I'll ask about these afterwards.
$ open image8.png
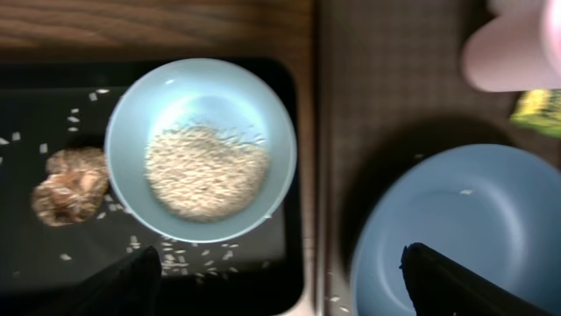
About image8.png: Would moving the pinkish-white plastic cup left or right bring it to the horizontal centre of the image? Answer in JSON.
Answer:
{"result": "left"}
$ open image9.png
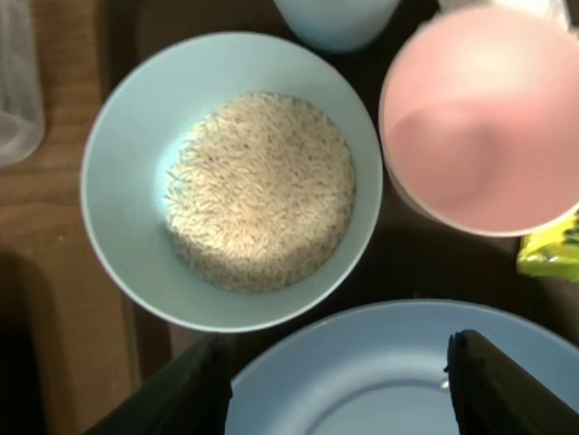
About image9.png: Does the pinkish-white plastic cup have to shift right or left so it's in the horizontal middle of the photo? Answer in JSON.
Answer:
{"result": "left"}
